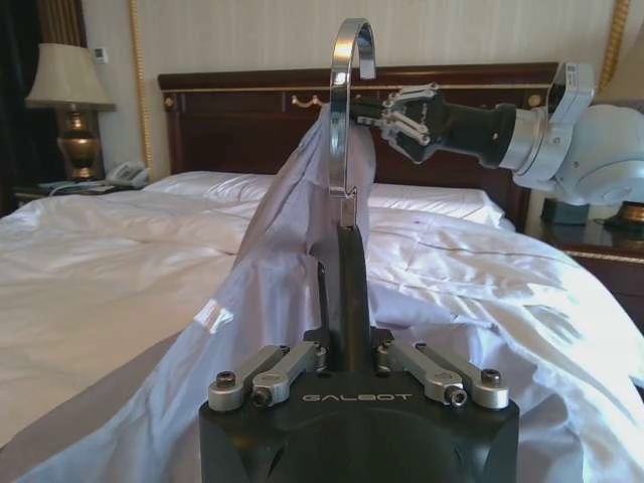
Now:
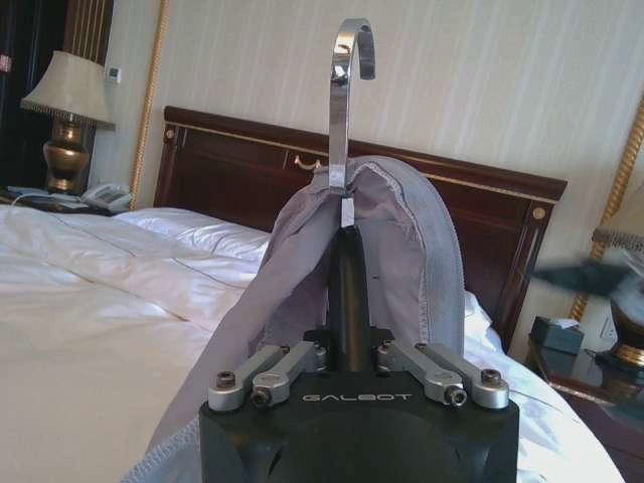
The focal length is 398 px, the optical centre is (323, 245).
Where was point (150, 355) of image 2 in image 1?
[219, 280]
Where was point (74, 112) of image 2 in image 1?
[76, 100]
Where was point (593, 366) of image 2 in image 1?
[603, 232]
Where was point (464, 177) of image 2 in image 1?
[457, 81]
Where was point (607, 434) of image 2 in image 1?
[615, 283]
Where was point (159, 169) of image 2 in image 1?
[167, 138]
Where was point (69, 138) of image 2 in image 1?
[78, 127]
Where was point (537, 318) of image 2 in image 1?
[546, 200]
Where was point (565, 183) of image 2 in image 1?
[556, 65]
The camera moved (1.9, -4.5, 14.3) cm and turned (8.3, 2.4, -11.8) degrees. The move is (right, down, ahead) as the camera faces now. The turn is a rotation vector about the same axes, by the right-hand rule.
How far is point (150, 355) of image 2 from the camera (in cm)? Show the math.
In image 1: (219, 280)
Lens distortion: small
With the camera's turn undone = (219, 280) rotated by (-8.3, -2.4, 11.8) degrees = (188, 315)
Parallax in y = 315 - 355 = -40 px
Pixels from centre = 315 - 245 = 70 px
Depth = (focal length * move down - pixels from centre * move ahead) / parallax = (398 * (-4.5) - 70 * 14.3) / (-40) = (-1791 - 1001) / (-40) = -2792 / (-40) = 69.8 cm
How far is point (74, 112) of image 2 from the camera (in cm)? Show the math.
In image 1: (76, 100)
Lens distortion: small
With the camera's turn undone = (76, 100) rotated by (-8.3, -2.4, 11.8) degrees = (94, 112)
Parallax in x = 94 - 74 = 20 px
Pixels from centre = 94 - 323 = -229 px
Depth = (focal length * move right - pixels from centre * move ahead) / parallax = (398 * 1.9 - (-229) * 14.3) / 20 = (756.2 - (-3274.7)) / 20 = 4030.9 / 20 = 201.5 cm
